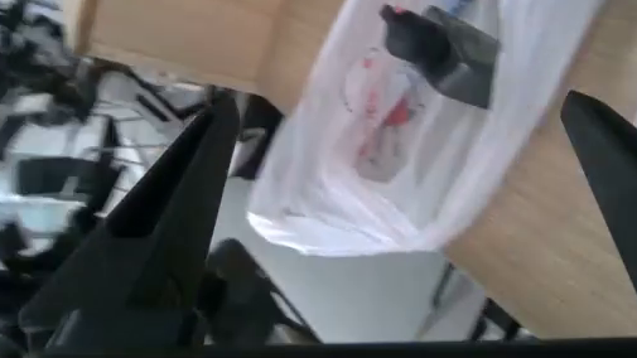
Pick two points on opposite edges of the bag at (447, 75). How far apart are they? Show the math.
Physical span ≈ 19.8 cm
Endpoints: (337, 18), (537, 121)
Span in the image = √((537 - 337)² + (121 - 18)²) = 225 px
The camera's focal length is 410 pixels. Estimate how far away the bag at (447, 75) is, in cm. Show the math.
Distance from the camera = focal length × physical span / span in the image = 410 × 19.8 / 225 = 36.1 cm
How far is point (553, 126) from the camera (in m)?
0.31
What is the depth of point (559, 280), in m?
0.29
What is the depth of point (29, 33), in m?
1.55
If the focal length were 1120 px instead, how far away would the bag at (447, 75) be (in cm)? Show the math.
Distance from the camera = focal length × physical span / span in the image = 1120 × 19.8 / 225 = 98.6 cm
